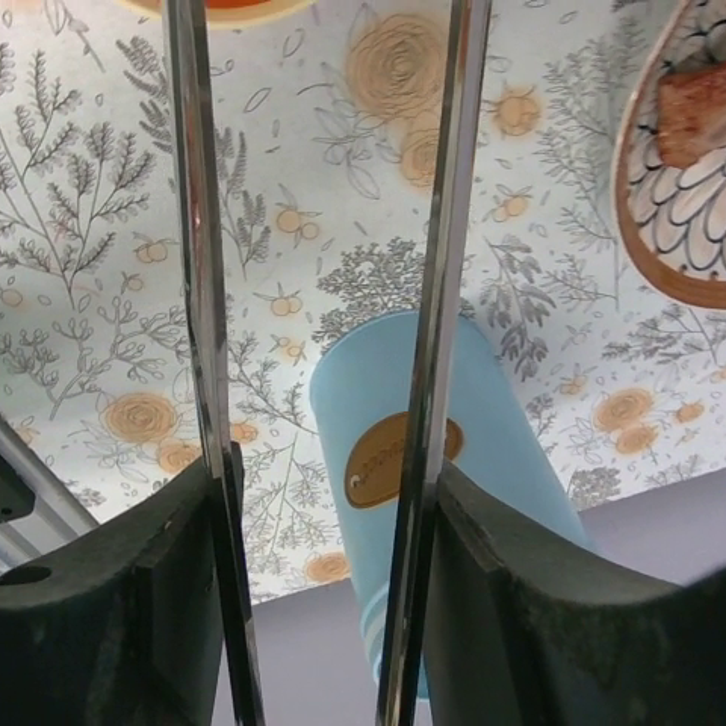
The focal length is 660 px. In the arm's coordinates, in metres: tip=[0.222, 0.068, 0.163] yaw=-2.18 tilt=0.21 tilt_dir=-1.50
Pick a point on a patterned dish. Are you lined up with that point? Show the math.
Patterned dish: at (722, 250)
Where the gripper would land: (258, 152)
Error right in the picture: about 0.223 m
Error up in the picture: about -0.060 m
Picture right, in the arm's axes = (cos(yaw), sin(yaw)) = (cos(-2.18), sin(-2.18)) = (-0.572, -0.820)
Picture up, in the arm's axes = (-sin(yaw), cos(yaw)) = (0.820, -0.572)
Move = error right * picture right + error up * picture up = 0.223 * (-0.572, -0.820) + (-0.060) * (0.820, -0.572) = (-0.177, -0.149) m
Goal = tip + move = (0.222, 0.068) + (-0.177, -0.149) = (0.045, -0.081) m
Distance to move = sqrt((-0.177)^2 + (-0.149)^2) = 0.231 m
Lined up (within 0.02 m)? 0.231 >= 0.02, so no
